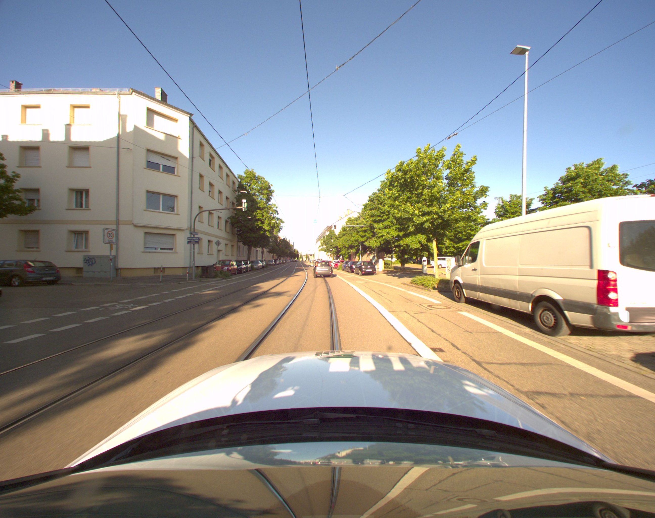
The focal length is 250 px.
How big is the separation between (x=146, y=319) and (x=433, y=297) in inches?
372

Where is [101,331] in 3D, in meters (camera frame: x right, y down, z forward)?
(-4.85, 1.54, 5.15)

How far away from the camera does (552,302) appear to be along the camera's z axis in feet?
16.3

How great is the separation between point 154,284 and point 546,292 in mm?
17630

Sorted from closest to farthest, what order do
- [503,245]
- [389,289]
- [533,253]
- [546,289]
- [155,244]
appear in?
[546,289] → [533,253] → [503,245] → [389,289] → [155,244]

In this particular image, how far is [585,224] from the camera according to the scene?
14.3 ft

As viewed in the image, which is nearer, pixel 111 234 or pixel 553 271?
pixel 553 271

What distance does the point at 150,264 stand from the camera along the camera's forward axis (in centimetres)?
1927

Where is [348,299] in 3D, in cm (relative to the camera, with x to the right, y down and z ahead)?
(62, 157, 928)

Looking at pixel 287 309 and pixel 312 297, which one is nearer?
pixel 287 309

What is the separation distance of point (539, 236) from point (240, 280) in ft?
53.8

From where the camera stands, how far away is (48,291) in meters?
11.1

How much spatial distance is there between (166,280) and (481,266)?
18.0m

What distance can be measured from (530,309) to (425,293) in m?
5.46

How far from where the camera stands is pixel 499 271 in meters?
6.47

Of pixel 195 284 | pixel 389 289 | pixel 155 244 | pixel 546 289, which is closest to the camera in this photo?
pixel 546 289

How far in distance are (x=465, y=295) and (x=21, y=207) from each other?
1076 inches

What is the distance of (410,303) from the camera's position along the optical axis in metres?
8.33

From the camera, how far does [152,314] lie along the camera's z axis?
6.77m

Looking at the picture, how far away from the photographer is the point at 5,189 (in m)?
16.2

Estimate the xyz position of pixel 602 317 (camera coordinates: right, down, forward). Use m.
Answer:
(4.47, 0.98, 4.06)

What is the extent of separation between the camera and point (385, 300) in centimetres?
878

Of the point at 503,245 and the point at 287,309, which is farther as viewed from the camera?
the point at 287,309
